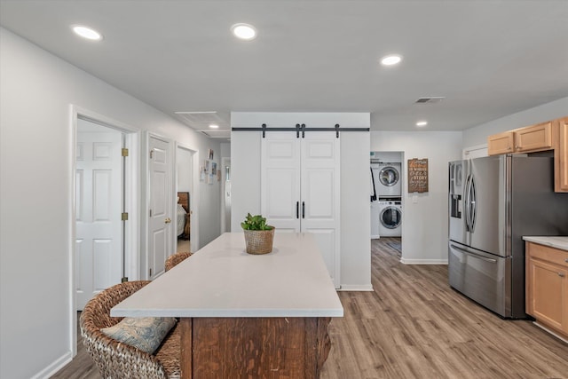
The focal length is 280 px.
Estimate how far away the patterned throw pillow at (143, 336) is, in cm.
112.7
